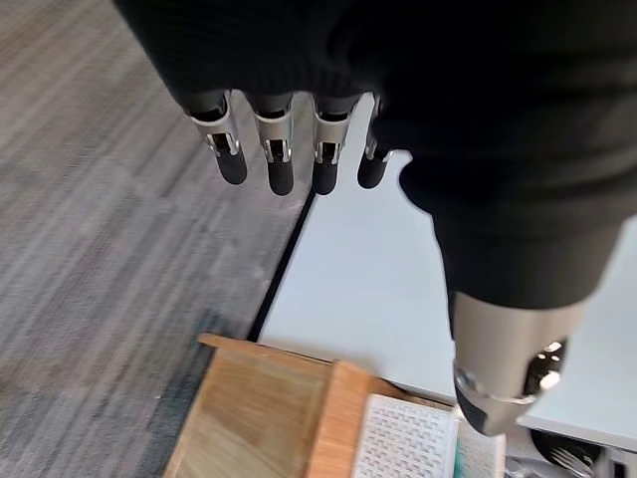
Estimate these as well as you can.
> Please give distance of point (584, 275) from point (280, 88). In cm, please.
about 9.1 cm
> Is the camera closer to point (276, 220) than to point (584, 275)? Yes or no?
no
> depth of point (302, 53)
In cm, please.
about 7.3 cm
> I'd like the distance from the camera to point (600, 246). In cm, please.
about 6.9 cm
